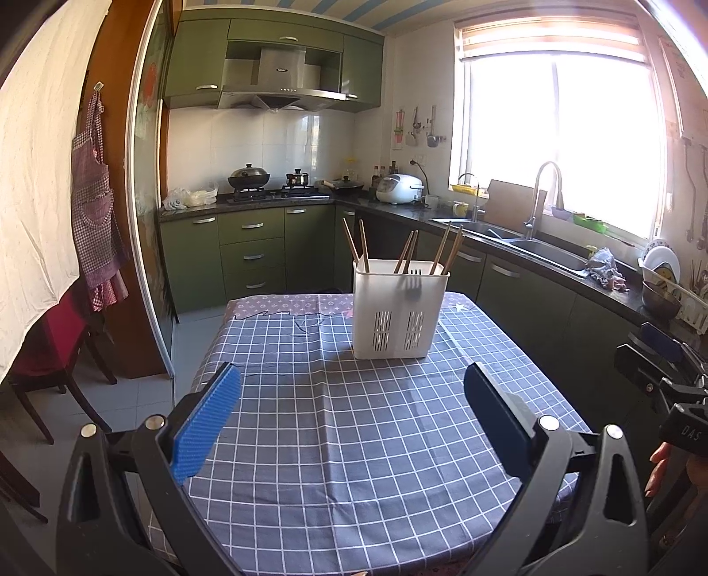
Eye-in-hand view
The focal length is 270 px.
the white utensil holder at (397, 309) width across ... 13.5 cm
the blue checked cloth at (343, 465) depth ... 26.3 cm
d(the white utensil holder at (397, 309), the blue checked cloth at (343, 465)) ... 23.2 cm
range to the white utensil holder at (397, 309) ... 40.1 cm
